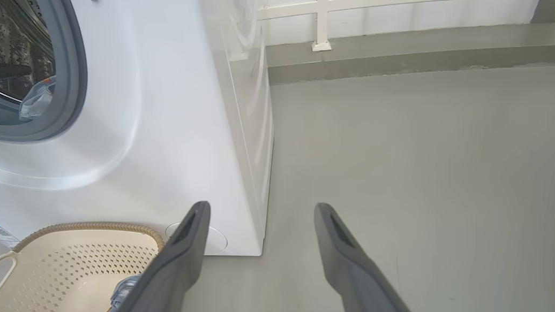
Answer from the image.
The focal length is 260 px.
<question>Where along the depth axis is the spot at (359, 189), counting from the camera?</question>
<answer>590 millimetres</answer>
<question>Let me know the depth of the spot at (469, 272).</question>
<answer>438 millimetres</answer>
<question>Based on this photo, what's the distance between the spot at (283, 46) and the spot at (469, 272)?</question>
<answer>916 millimetres</answer>
